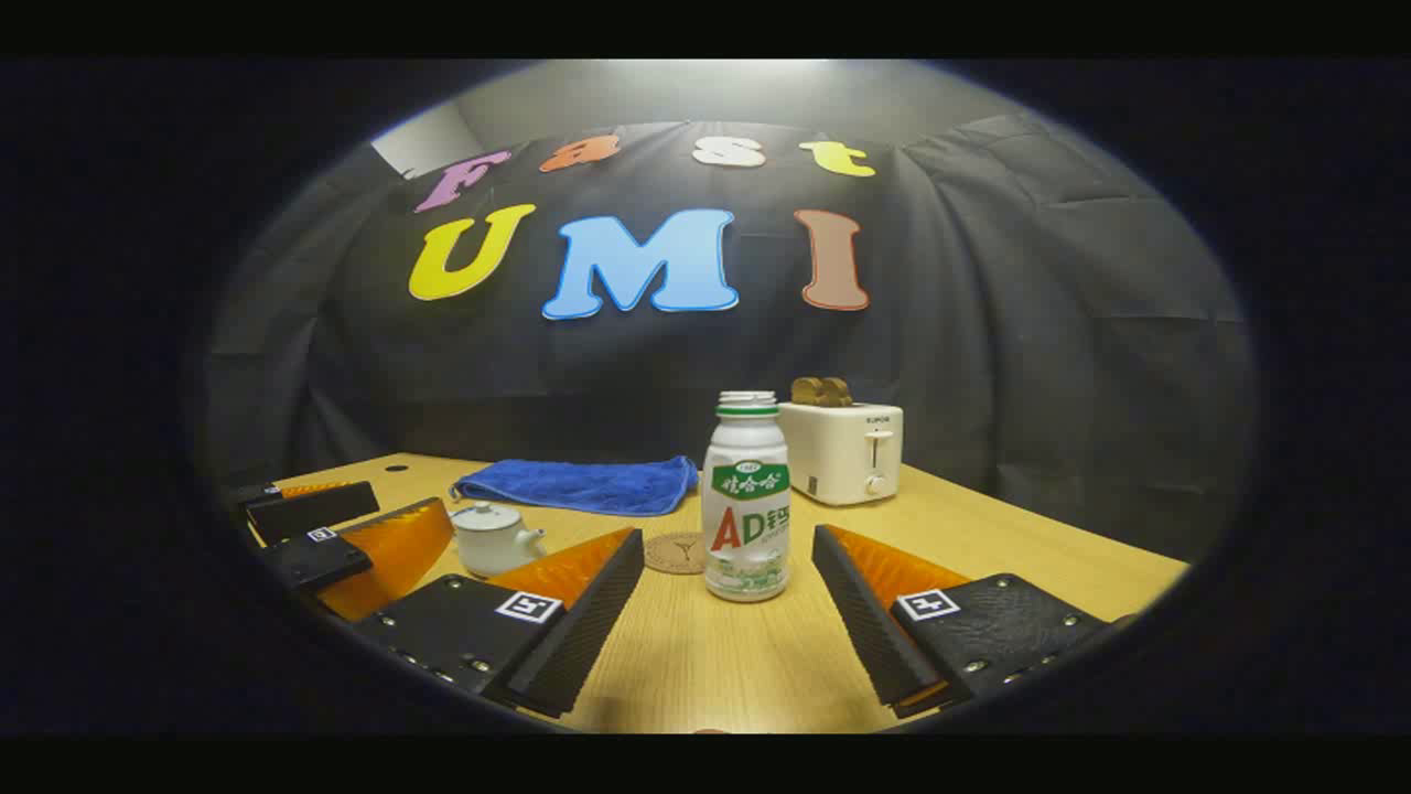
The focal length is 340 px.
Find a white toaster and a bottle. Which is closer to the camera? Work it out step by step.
White toaster: pixel (844, 439), depth ≈ 39.6 cm
Bottle: pixel (746, 455), depth ≈ 21.2 cm
Depths: 21.2 < 39.6
Closer to the camera: bottle
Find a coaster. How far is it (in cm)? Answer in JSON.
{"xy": [664, 560], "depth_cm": 28.2}
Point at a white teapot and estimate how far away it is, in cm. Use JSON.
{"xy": [497, 542], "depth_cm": 20.8}
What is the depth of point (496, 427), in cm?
60.8
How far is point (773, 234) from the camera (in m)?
0.566
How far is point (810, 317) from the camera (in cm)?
59.1
